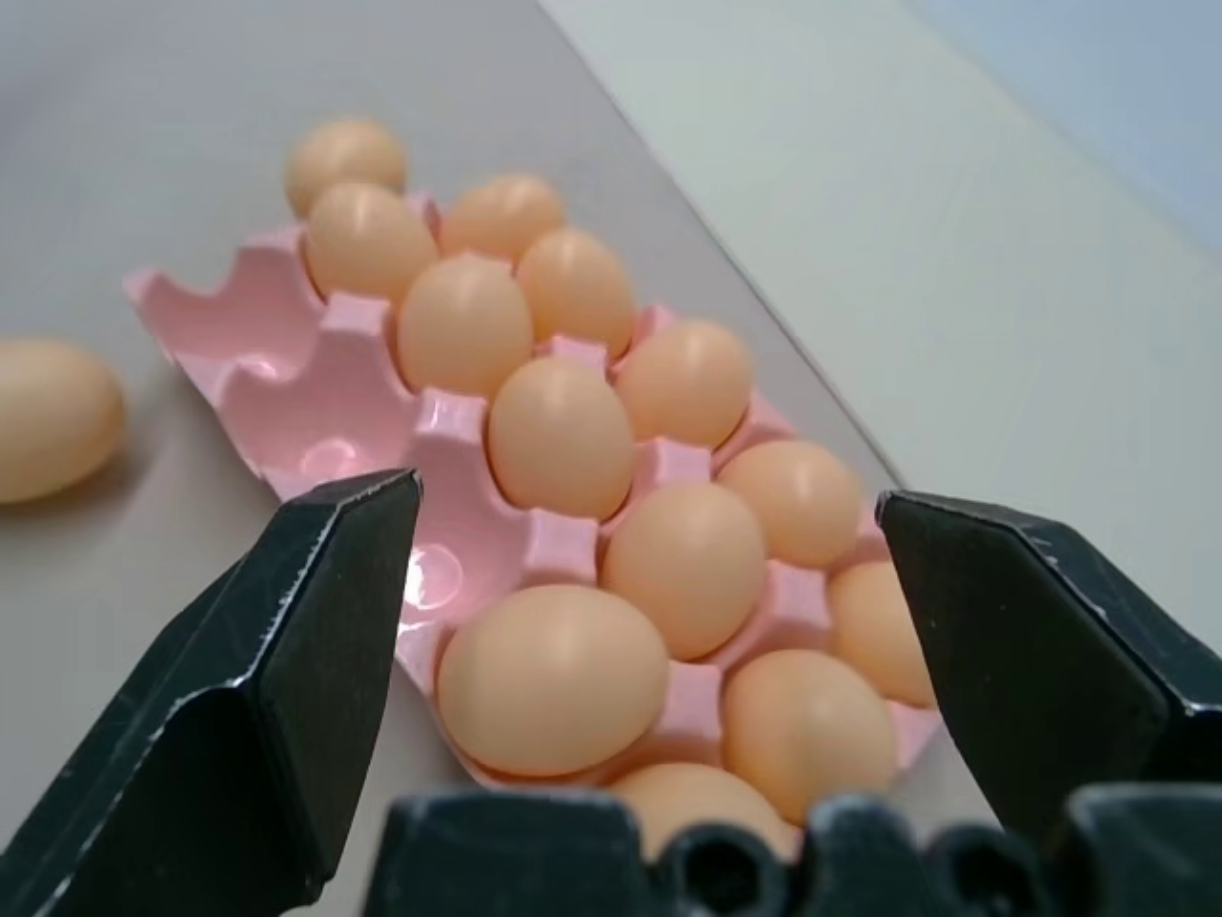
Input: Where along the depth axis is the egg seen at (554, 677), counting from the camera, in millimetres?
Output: Approximately 150 millimetres.
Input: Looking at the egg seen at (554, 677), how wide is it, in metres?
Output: Looks like 0.049 metres.
